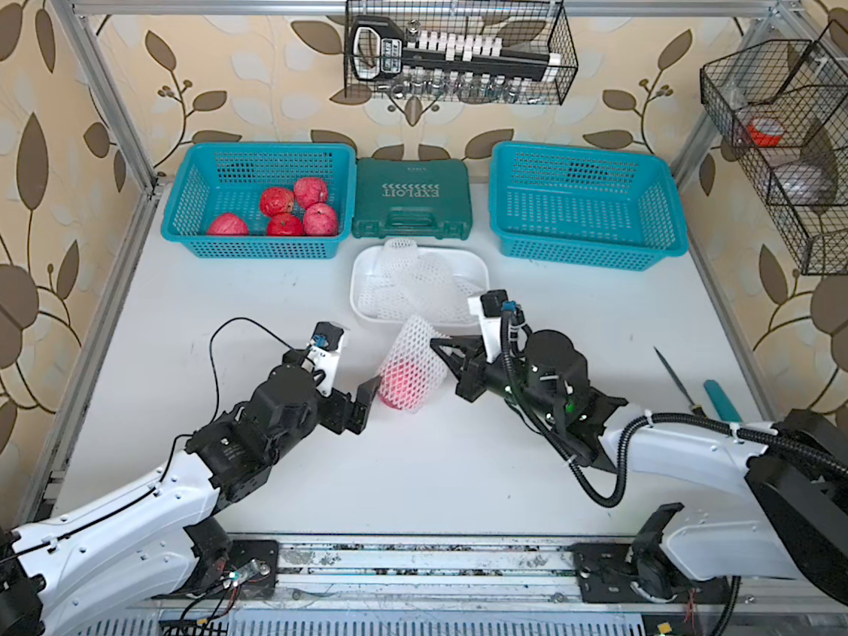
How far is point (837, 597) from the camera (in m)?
0.45
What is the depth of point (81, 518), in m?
0.49
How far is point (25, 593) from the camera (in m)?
0.43
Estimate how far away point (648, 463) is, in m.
0.58
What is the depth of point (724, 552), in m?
0.56
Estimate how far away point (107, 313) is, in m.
1.07
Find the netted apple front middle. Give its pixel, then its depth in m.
(277, 201), 1.120 m
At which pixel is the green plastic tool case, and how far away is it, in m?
(393, 198), 1.140 m
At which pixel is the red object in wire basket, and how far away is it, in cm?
(764, 132), 82.2 cm
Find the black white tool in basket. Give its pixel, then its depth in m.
(417, 62), 0.871 m
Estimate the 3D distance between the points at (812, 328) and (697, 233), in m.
0.35
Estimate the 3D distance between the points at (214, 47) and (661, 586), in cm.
105.4
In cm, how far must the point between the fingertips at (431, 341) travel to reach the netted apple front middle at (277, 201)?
47.0
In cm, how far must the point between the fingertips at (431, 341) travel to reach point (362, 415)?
15.6
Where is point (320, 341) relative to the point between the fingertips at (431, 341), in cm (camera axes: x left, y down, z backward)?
15.3, -2.3, 12.2
